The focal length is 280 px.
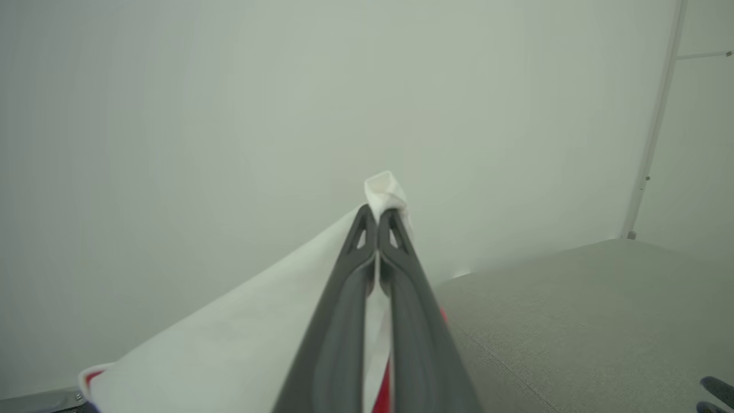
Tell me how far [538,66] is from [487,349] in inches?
33.63

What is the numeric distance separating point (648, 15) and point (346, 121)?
4.234 feet

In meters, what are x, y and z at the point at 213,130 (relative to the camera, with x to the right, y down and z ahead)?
(-0.320, -0.140, 0.575)

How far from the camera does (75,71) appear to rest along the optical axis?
1.480 feet

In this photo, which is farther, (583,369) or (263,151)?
(263,151)

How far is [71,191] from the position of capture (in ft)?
1.609

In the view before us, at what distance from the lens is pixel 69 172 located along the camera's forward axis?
1.581ft

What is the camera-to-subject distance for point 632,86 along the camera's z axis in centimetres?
110.3

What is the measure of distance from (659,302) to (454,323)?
483mm

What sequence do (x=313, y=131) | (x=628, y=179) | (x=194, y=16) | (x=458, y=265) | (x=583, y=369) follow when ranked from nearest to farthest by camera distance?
(x=583, y=369) → (x=194, y=16) → (x=313, y=131) → (x=458, y=265) → (x=628, y=179)

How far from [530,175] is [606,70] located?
50.5 cm

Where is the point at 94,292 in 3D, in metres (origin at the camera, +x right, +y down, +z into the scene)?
(-0.566, 0.197, 0.548)

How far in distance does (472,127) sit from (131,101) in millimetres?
837

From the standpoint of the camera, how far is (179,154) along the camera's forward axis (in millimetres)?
559

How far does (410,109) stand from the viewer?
0.749 meters

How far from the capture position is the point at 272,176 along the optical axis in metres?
0.653

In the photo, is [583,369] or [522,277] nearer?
[583,369]

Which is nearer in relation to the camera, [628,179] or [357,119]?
[357,119]

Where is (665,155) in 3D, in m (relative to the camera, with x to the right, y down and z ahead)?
(1.217, -0.173, 1.073)

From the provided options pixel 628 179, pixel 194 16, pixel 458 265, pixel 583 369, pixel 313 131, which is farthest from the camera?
pixel 628 179

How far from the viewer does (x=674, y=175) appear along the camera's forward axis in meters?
1.054

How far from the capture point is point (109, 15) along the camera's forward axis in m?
0.451

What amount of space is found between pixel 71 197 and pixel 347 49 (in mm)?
631
